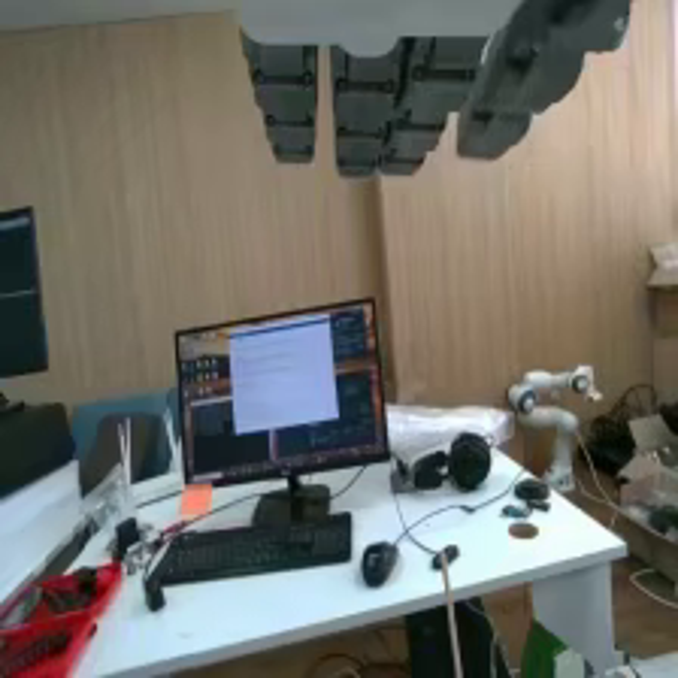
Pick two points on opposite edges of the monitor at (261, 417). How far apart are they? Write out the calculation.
Real size ≈ 52.5 cm
Opposite edges: (183, 425), (382, 405)
Size in the image = √((382 - 183)² + (425 - 405)²) = 200 px
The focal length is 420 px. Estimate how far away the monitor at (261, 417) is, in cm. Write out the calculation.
Depth = focal length · real size / size in the image = 420 · 52.5 / 200 = 110.2 cm
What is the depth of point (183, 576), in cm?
87.7
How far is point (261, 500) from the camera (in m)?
1.139
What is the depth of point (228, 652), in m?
0.697
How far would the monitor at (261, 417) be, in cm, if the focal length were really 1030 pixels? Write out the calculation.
Depth = focal length · real size / size in the image = 1030 · 52.5 / 200 = 270.4 cm
